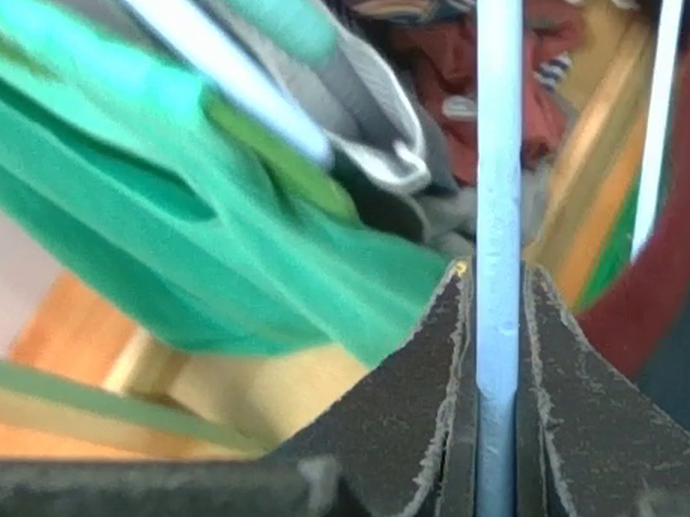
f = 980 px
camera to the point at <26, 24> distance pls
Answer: About 0.270 m.
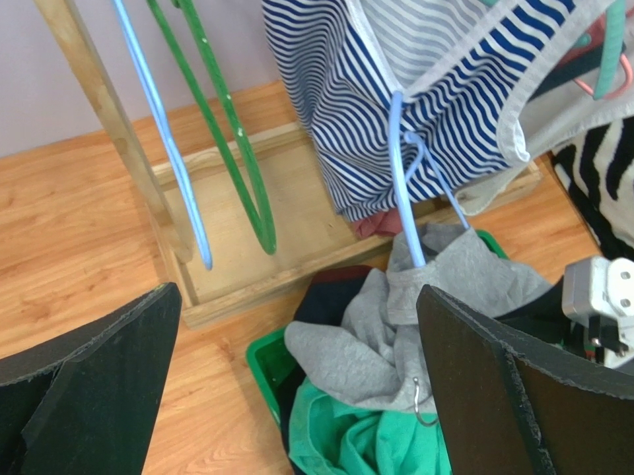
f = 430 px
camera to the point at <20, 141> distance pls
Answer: About 0.646 m.
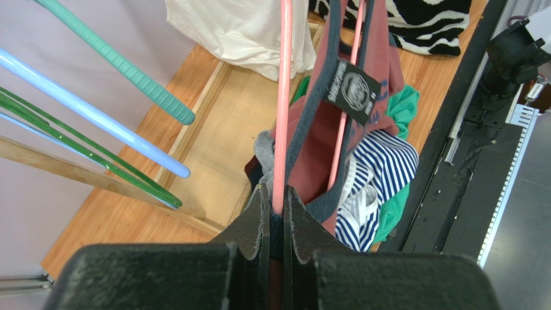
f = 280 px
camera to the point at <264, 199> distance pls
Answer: About 0.118 m.
